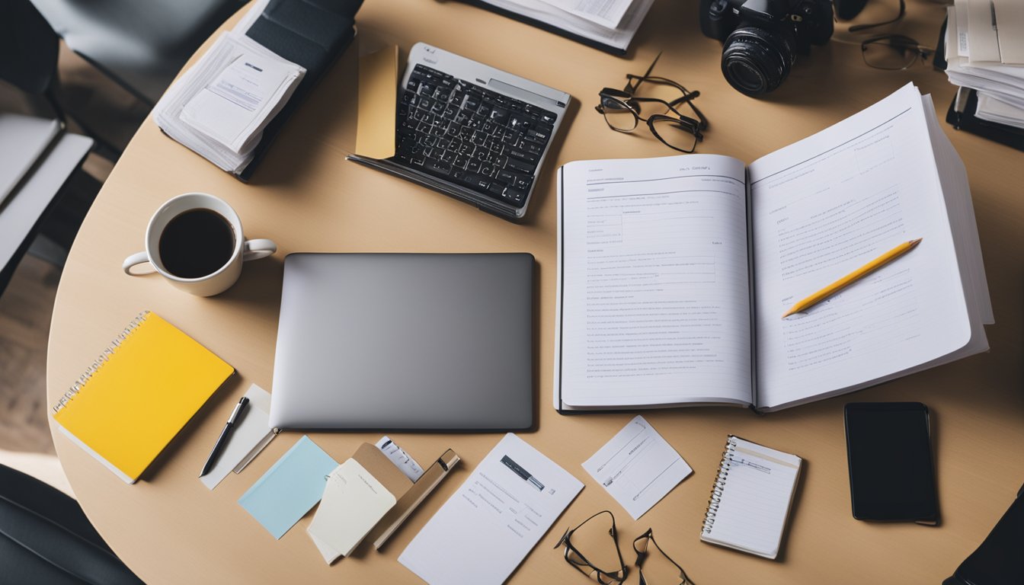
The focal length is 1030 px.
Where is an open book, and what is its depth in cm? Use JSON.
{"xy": [763, 254], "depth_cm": 118.3}
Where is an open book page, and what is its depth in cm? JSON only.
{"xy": [838, 239], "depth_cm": 113.3}
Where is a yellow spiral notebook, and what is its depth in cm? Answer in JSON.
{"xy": [139, 395], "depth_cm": 116.1}
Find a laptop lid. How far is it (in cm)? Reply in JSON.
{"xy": [405, 343], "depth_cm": 116.6}
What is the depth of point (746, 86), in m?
1.272
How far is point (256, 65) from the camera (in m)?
1.245
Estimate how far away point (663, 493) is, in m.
1.130
